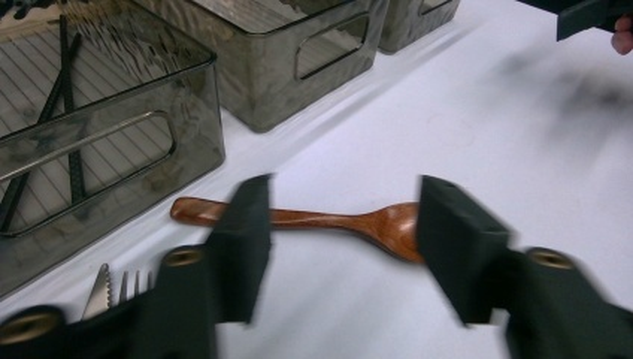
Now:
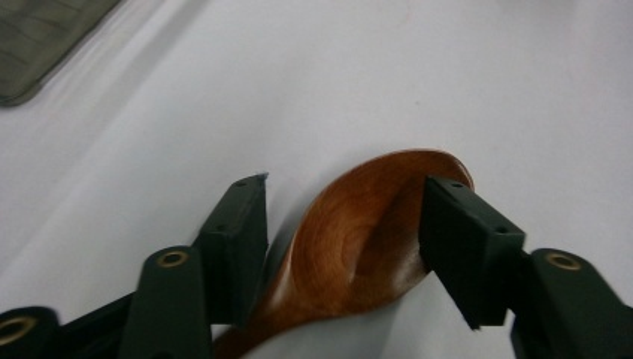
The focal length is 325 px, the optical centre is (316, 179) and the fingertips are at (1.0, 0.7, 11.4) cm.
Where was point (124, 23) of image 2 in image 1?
[315, 110]
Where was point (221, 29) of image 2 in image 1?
[364, 124]
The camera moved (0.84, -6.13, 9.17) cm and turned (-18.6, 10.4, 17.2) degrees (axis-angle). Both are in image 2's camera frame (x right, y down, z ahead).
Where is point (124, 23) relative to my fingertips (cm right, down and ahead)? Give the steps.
Match in image 1: (315, 110)
Lens distortion: small
With the camera's turn undone = (315, 110) rotated by (18.6, -10.4, -17.2) degrees = (210, -1)
Disparity in x = 210 - 124 = 86 px
Pixels from centre = 210 - 316 = -106 px
Depth = (focal length * move right - pixels from centre * move ahead) / disparity = (325 * 0.84 - (-106) * 9.17) / 86 = (273 - (-972.02)) / 86 = 1245.02 / 86 = 14.5 cm
Right of the camera = (x - centre x) * depth / focal length = (124 - 316) * 14.5 / 325 = -8.6 cm
Down from the camera = (y - centre y) * depth / focal length = (23 - 179) * 14.5 / 325 = -7.0 cm
From the fingertips = (right, down, depth) - fingertips = (-8.6, -7.0, 14.5) - (1.0, 0.7, 11.4) = (-9.6, -7.7, 3.1) cm
Between the fingers? no
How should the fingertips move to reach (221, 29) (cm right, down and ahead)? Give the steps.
Match in image 1: (364, 124)
Lens distortion: small
With the camera's turn undone = (364, 124) rotated by (18.6, -10.4, -17.2) degrees = (270, 2)
Disparity in x = 270 - 221 = 49 px
Pixels from centre = 270 - 316 = -46 px
Depth = (focal length * move right - pixels from centre * move ahead) / disparity = (325 * 0.84 - (-46) * 9.17) / 49 = (273 - (-421.82)) / 49 = 694.82 / 49 = 14.2 cm
Right of the camera = (x - centre x) * depth / focal length = (221 - 316) * 14.2 / 325 = -4.2 cm
Down from the camera = (y - centre y) * depth / focal length = (29 - 179) * 14.2 / 325 = -6.6 cm
From the fingertips = (right, down, depth) - fingertips = (-4.2, -6.6, 14.2) - (1.0, 0.7, 11.4) = (-5.2, -7.3, 2.8) cm
Between the fingers? no
